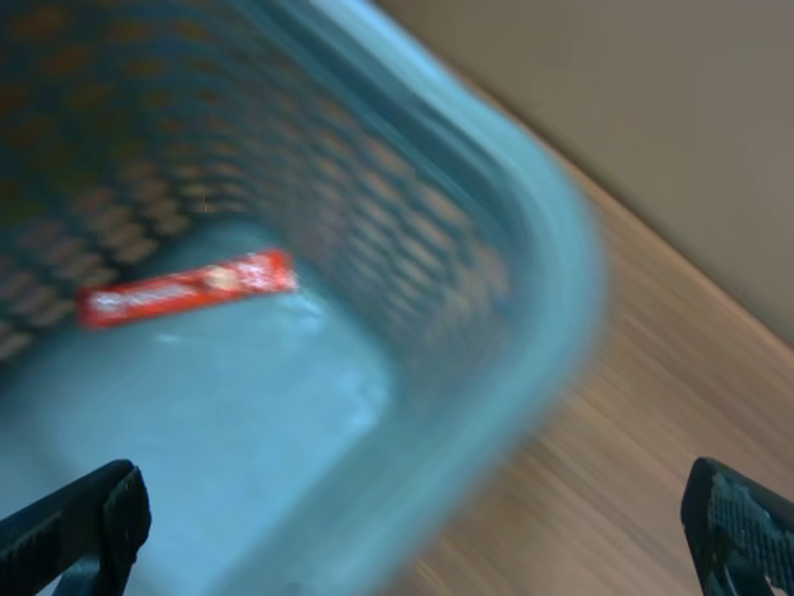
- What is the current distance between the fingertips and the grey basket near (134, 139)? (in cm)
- 32.7 cm
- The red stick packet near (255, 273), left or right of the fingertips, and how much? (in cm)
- left: 12.8 cm
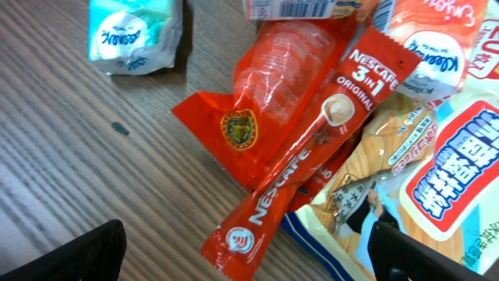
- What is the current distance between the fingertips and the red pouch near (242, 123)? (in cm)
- 7.2 cm
